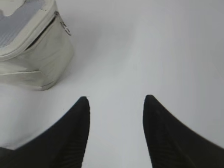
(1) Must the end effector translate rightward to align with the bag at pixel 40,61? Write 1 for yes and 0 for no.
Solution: 0
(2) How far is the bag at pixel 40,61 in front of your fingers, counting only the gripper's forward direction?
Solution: 7.6 in
